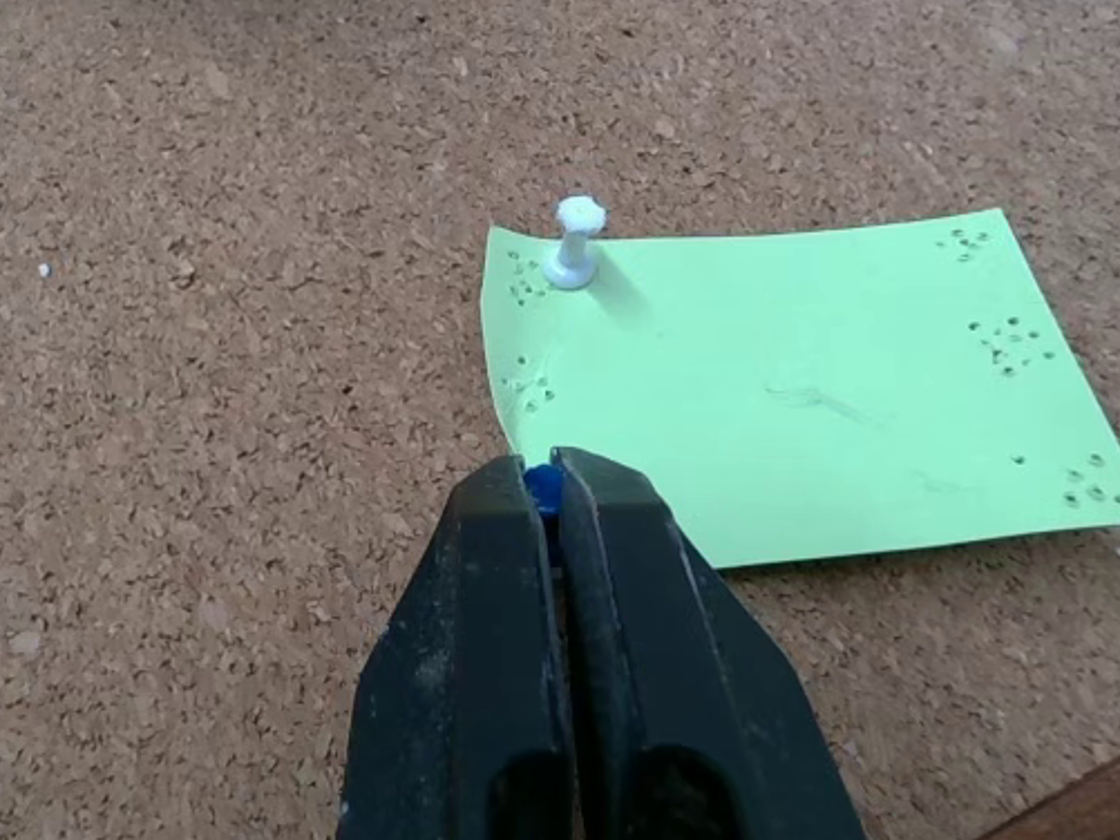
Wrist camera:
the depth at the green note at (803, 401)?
Approximately 116 millimetres.
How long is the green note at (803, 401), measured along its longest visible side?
Approximately 79 millimetres.
